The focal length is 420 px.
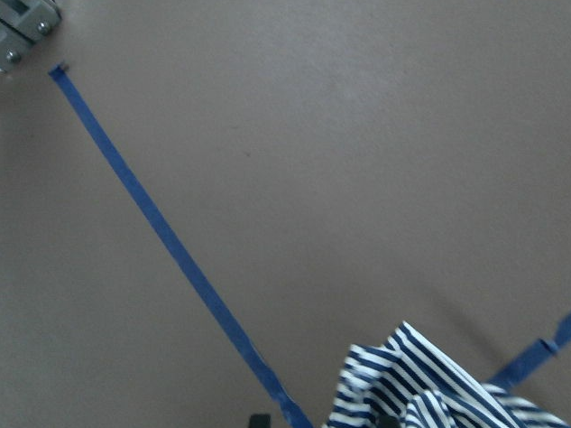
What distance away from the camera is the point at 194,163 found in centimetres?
27.9

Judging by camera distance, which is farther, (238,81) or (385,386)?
(238,81)

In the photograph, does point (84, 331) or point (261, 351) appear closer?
point (261, 351)

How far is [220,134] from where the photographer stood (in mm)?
278

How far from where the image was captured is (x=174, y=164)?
0.926 feet

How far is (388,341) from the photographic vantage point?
0.227 metres

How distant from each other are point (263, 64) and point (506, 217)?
0.583ft

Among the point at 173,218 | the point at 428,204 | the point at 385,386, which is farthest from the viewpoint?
the point at 173,218

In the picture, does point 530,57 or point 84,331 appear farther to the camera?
point 84,331

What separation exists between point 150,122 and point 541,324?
0.269 metres

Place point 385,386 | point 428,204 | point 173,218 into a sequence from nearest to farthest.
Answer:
point 385,386 → point 428,204 → point 173,218

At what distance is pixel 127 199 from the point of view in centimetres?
28.6

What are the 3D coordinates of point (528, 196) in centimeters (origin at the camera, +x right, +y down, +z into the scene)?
(13.3, -1.0, 22.7)

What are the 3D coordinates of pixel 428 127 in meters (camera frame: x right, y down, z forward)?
(0.085, -0.051, 0.247)

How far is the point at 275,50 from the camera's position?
28.0 cm

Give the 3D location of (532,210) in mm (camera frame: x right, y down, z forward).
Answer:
(134, -2, 225)

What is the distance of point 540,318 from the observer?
0.705 feet

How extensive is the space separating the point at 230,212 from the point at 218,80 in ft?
0.306

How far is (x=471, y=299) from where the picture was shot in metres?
0.225

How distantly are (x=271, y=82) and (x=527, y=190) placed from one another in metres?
0.168

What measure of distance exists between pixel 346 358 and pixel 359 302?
1.22 inches

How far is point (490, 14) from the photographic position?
251 mm

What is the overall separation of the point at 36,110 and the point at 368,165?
255 mm
